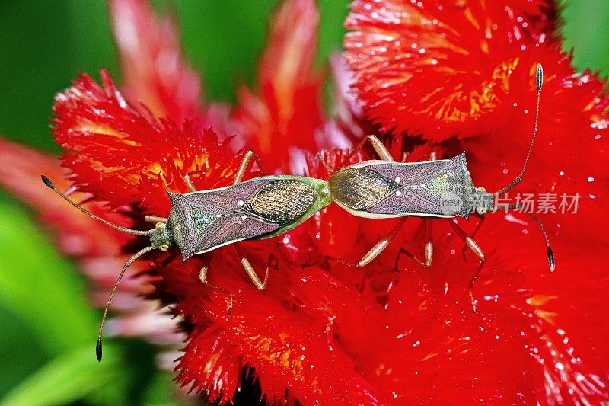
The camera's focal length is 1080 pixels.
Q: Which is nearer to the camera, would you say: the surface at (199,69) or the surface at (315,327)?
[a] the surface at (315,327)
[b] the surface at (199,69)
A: a
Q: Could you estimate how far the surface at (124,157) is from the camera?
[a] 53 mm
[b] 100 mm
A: a
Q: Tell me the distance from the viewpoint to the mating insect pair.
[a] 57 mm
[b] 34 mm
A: a
